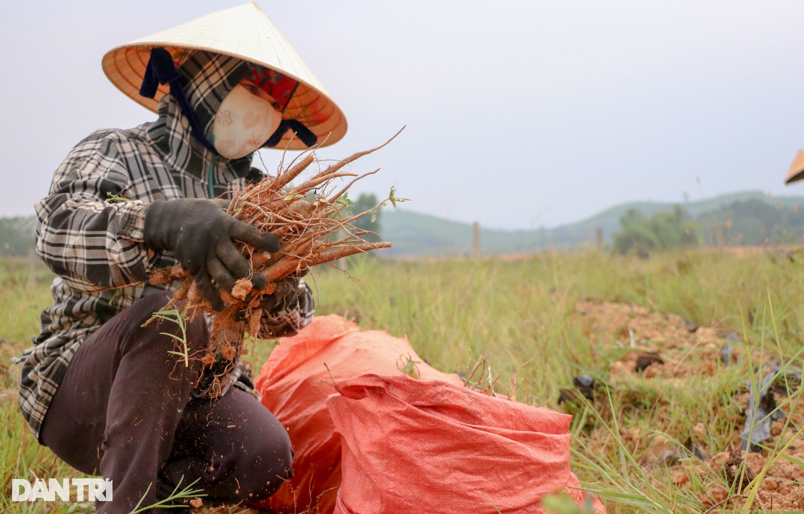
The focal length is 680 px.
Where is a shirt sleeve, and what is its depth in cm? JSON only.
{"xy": [95, 217], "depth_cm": 101.0}
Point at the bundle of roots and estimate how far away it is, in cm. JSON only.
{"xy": [300, 249], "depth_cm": 102.5}
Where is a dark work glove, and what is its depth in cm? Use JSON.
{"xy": [205, 243], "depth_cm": 95.8}
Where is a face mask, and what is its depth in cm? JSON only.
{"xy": [243, 123], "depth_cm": 125.3}
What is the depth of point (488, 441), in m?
0.949
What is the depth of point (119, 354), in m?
1.068
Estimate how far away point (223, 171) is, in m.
1.347
